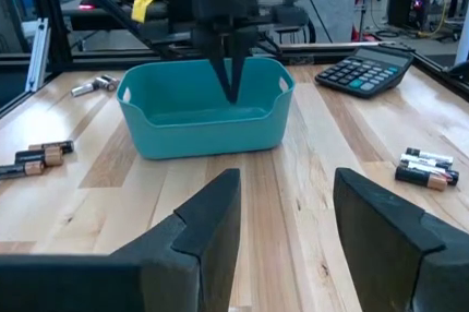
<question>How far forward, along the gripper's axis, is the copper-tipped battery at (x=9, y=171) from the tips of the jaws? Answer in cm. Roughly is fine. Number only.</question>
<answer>25</answer>
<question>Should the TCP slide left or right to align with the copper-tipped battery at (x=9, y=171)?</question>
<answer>left</answer>
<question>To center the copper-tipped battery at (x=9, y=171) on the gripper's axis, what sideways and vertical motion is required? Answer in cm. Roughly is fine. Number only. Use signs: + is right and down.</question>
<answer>[-28, 13]</answer>
